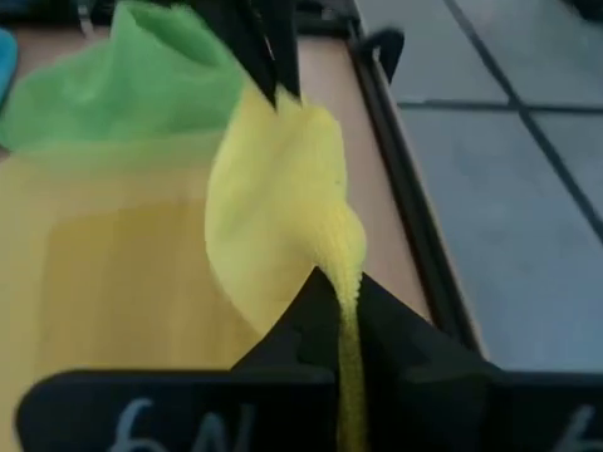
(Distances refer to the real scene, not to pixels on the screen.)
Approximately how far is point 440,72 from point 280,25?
7.103 feet

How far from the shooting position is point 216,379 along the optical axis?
0.114 ft

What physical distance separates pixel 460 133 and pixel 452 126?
0.168 feet

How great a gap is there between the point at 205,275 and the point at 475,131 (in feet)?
5.967

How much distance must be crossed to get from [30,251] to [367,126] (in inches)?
12.61

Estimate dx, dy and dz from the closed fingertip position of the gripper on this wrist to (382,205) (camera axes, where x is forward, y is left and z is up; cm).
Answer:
(25.0, -6.3, 3.7)

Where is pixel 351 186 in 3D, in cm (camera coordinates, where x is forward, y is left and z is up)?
(36.8, -4.4, 3.6)

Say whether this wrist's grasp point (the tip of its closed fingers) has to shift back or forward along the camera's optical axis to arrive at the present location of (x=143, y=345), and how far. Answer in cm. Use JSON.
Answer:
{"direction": "forward", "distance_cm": 15.7}

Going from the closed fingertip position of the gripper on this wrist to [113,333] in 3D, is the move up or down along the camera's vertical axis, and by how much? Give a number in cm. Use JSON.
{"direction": "down", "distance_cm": 5.3}

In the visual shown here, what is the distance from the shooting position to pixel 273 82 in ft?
0.589

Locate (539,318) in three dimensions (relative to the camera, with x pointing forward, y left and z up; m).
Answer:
(1.332, -0.773, -0.300)

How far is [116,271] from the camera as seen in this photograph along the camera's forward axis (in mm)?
293

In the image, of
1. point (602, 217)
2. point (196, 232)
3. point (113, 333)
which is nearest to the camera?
point (113, 333)

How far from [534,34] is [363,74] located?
259.2 centimetres

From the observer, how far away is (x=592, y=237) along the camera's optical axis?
5.130 feet

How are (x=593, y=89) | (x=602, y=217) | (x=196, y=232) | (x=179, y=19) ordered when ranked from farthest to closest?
(x=593, y=89), (x=602, y=217), (x=179, y=19), (x=196, y=232)

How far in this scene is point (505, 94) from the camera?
204.9 centimetres

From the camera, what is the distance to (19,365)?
0.814 feet

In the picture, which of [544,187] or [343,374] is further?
[544,187]

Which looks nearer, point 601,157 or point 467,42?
point 601,157

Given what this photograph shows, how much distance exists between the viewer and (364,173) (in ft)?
1.245

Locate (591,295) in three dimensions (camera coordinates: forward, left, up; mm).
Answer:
(1410, -995, -240)

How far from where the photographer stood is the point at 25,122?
353 mm

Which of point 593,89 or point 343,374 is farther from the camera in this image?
point 593,89

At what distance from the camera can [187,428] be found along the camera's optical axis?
0.118 feet

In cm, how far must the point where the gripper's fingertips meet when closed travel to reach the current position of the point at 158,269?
22.2

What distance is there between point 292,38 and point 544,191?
1.806m
